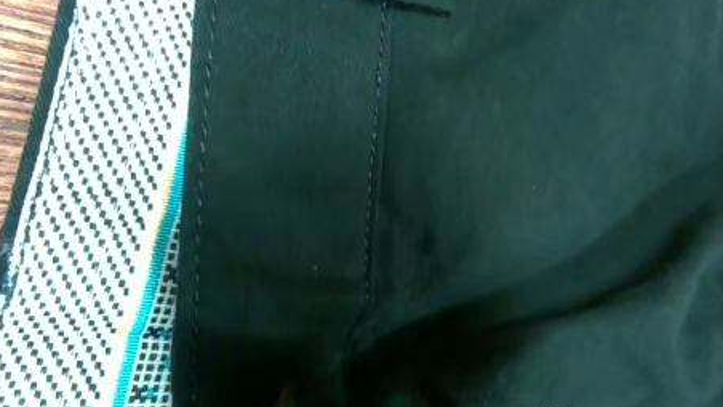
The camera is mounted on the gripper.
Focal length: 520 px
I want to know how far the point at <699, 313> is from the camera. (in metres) about 0.160 metres
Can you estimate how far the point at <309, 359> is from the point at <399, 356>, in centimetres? about 2.1 centimetres
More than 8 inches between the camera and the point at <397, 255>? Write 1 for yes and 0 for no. 0
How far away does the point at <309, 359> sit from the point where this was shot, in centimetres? about 9.8 centimetres
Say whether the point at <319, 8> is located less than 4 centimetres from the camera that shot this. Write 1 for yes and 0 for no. 0
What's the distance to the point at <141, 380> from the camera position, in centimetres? about 8.4 centimetres
